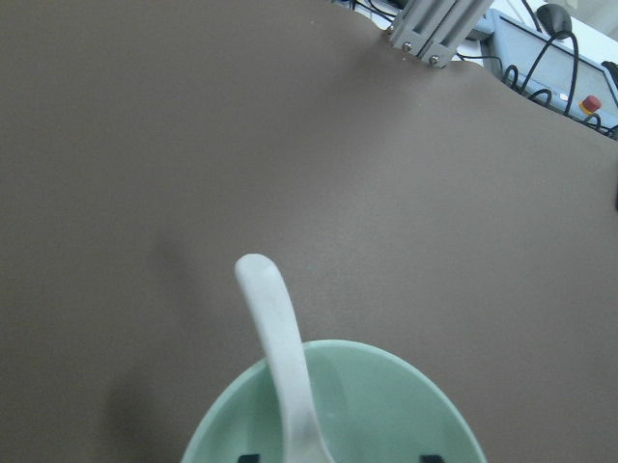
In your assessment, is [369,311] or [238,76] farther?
[238,76]

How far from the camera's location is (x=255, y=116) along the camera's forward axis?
36.7 centimetres

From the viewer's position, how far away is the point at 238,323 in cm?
26.7

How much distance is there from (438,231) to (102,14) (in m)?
0.327

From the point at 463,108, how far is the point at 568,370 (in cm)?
29.2

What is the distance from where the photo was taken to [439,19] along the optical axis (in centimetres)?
46.6

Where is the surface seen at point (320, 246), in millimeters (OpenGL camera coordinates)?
(8, -9, -321)

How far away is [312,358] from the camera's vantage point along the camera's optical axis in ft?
0.717

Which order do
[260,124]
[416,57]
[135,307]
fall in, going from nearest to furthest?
[135,307], [260,124], [416,57]

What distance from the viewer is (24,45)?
315 millimetres

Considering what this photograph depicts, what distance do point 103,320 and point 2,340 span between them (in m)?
0.046

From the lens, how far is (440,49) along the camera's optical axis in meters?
0.500

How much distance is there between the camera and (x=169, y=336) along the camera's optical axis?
247 millimetres

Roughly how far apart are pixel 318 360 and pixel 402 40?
15.96 inches

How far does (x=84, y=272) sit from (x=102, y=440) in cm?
8.9

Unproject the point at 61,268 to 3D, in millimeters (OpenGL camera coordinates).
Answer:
(-135, -19, -244)

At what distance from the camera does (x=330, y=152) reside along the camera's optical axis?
379 millimetres

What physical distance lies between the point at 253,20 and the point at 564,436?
439mm

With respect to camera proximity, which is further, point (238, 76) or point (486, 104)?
point (486, 104)

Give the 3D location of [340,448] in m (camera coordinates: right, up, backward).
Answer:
(0.016, -0.109, -0.228)

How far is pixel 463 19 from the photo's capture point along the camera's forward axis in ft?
1.533

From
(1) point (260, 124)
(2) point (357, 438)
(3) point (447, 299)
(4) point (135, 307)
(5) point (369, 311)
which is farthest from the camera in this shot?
(1) point (260, 124)

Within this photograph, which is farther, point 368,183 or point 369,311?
point 368,183
